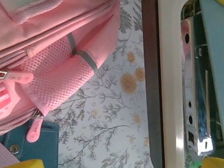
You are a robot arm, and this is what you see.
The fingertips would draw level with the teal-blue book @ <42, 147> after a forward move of 11.8 centimeters.
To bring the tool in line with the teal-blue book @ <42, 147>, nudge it left.
